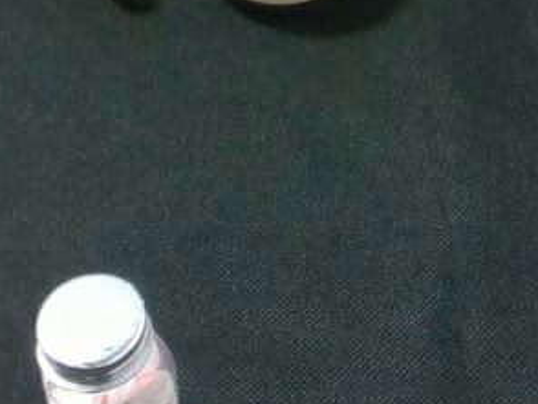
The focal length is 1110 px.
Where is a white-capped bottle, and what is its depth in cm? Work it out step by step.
Location: (108, 368)
Edges: (46, 396), (172, 365)
Size in pixels = sqrt((172 - 46)**2 + (396 - 365)**2) = 130 px
Actual size ~ 4.1 cm
Distance from the camera = focal length * actual size / size in pixels = 1110 * 4.1 / 130 = 35.0 cm
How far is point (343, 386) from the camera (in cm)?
40.6
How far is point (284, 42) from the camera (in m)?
0.515
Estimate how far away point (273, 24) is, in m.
0.522
